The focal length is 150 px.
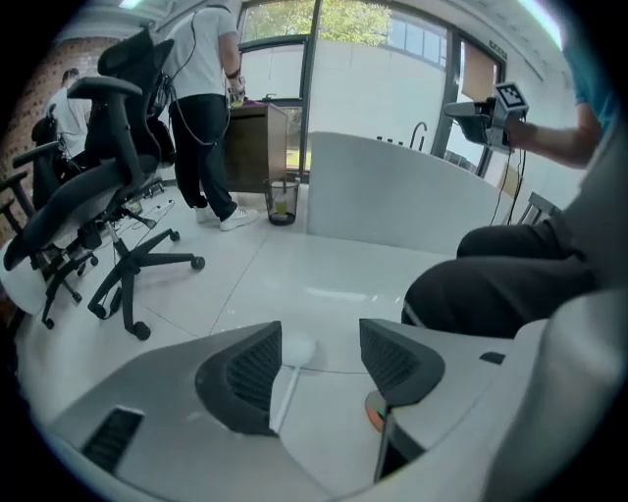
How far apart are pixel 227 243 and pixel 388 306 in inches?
33.27

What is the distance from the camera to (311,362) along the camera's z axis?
0.365 meters

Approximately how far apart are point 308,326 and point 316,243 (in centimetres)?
45.5

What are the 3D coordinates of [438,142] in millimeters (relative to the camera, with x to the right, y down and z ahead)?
(1501, -1313, 1276)

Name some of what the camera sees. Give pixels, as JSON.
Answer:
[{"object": "standing person", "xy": [206, 99]}]

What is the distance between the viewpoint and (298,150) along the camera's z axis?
1.593 m

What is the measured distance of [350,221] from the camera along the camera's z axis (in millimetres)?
807

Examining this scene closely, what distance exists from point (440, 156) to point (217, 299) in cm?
252.8

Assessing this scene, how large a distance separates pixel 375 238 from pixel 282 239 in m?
0.543

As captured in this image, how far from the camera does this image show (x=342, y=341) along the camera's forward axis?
41.9cm

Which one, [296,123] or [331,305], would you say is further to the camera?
[296,123]

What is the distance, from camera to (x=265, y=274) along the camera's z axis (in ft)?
2.007

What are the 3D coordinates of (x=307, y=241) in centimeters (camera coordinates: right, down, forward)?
(-5.0, -3.9, 82.1)

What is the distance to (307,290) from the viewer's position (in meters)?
0.567

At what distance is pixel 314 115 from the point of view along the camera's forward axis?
1.356 m

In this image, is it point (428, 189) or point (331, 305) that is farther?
point (428, 189)

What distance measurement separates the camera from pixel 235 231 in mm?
835

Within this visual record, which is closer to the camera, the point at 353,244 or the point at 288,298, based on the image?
the point at 288,298
